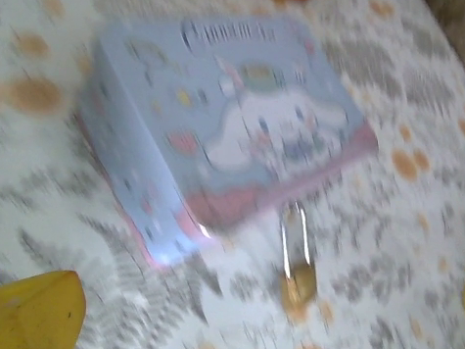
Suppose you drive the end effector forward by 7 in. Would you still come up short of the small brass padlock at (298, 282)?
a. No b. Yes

a. No

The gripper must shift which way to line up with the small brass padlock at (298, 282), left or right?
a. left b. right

b. right

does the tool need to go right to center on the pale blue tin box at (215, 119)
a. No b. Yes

a. No

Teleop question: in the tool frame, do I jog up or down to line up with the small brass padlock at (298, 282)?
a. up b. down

b. down

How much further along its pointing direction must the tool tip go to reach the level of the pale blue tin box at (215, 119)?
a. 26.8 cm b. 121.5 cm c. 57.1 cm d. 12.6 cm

d. 12.6 cm

